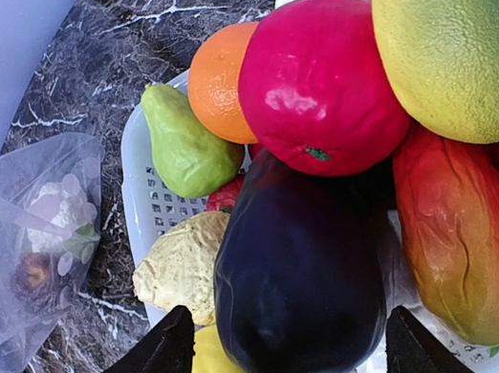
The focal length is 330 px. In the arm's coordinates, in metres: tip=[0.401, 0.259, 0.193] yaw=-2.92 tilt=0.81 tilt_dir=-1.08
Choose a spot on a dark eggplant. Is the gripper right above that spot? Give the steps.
Dark eggplant: at (301, 313)
Where the gripper would land: (296, 320)
Gap right in the image ≈ 0.001 m
Gap up in the image ≈ 0.002 m
Image right, in the arm's axes = (cos(yaw), sin(yaw)) = (cos(-2.92), sin(-2.92)) = (-0.976, -0.220)
Image up, in the arm's axes = (-sin(yaw), cos(yaw)) = (0.220, -0.976)
Move = gap right × image right + gap up × image up = 0.001 × (-0.976, -0.220) + 0.002 × (0.220, -0.976) = (-0.001, -0.002) m
Target = tip + move = (0.401, 0.259) + (-0.001, -0.002) = (0.400, 0.257) m
Length of the move = √((-0.001)² + (-0.002)²) = 0.002 m
Lined up (within 0.02 m)? 0.002 < 0.02, so yes
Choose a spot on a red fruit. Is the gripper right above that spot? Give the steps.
Red fruit: at (320, 105)
Where the gripper would land: (296, 320)
Gap right in the image ≈ 0.013 m
Gap up in the image ≈ 0.070 m
Image right, in the arm's axes = (cos(yaw), sin(yaw)) = (cos(-2.92), sin(-2.92)) = (-0.976, -0.220)
Image up, in the arm's axes = (-sin(yaw), cos(yaw)) = (0.220, -0.976)
Move = gap right × image right + gap up × image up = 0.013 × (-0.976, -0.220) + 0.070 × (0.220, -0.976) = (0.003, -0.071) m
Target = tip + move = (0.401, 0.259) + (0.003, -0.071) = (0.404, 0.188) m
Length of the move = √(0.003² + (-0.071)²) = 0.071 m
Lined up (within 0.02 m)? 0.071 ≥ 0.02, so no
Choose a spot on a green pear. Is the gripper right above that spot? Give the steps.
Green pear: at (195, 162)
Where the gripper would land: (296, 320)
Gap right in the image ≈ -0.084 m
Gap up in the image ≈ 0.083 m
Image right, in the arm's axes = (cos(yaw), sin(yaw)) = (cos(-2.92), sin(-2.92)) = (-0.976, -0.220)
Image up, in the arm's axes = (-sin(yaw), cos(yaw)) = (0.220, -0.976)
Move = gap right × image right + gap up × image up = -0.084 × (-0.976, -0.220) + 0.083 × (0.220, -0.976) = (0.100, -0.063) m
Target = tip + move = (0.401, 0.259) + (0.100, -0.063) = (0.501, 0.196) m
Length of the move = √(0.100² + (-0.063)²) = 0.118 m
Lined up (within 0.02 m)? 0.118 ≥ 0.02, so no
